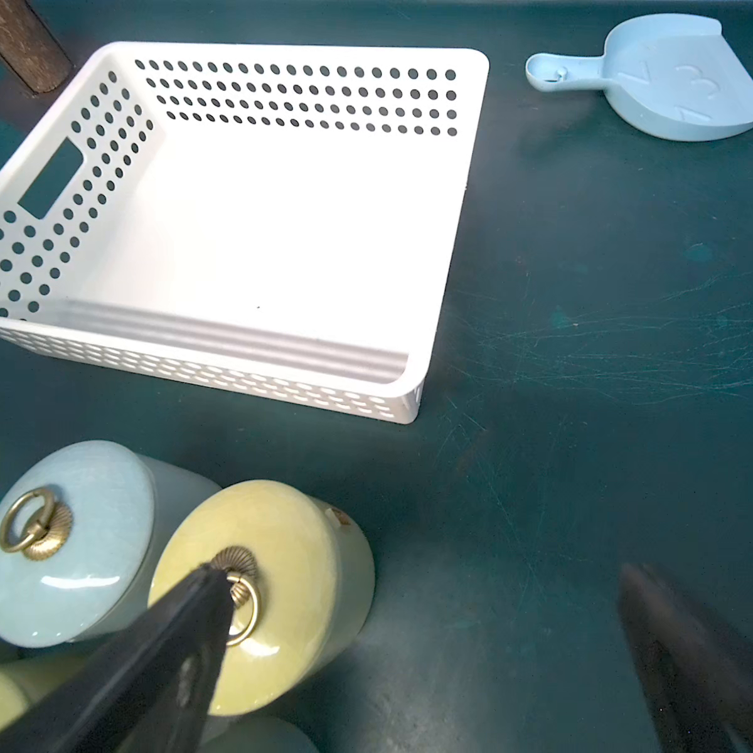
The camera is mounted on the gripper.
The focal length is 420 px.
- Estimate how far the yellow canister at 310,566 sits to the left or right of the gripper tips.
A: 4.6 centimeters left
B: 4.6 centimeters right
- A: 4.6 centimeters left
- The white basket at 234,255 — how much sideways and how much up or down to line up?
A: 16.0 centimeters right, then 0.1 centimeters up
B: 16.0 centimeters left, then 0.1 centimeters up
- B: 16.0 centimeters left, then 0.1 centimeters up
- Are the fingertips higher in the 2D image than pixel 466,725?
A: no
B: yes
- B: yes
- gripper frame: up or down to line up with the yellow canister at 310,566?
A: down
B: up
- A: down
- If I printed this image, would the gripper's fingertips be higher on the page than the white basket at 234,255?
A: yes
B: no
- B: no
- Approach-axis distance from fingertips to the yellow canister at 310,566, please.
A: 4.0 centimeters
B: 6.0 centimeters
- B: 6.0 centimeters
